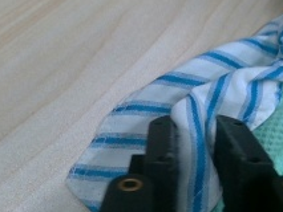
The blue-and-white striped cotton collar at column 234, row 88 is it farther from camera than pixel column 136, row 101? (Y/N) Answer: N
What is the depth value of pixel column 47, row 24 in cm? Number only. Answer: 14.6
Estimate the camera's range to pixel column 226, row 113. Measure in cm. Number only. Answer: 9.5
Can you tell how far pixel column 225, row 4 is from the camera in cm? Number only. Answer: 15.7
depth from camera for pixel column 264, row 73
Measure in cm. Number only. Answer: 11.1
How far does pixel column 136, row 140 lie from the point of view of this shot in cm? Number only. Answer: 11.3
